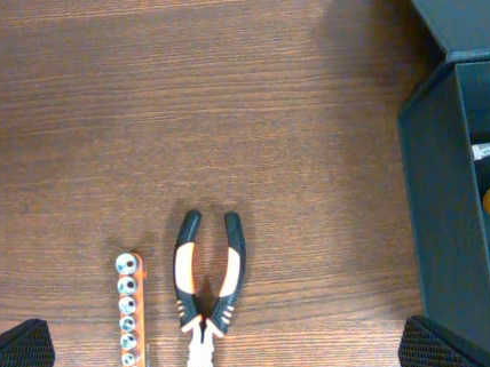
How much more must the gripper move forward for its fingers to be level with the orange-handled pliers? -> 13.5 cm
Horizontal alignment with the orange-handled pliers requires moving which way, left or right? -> Left
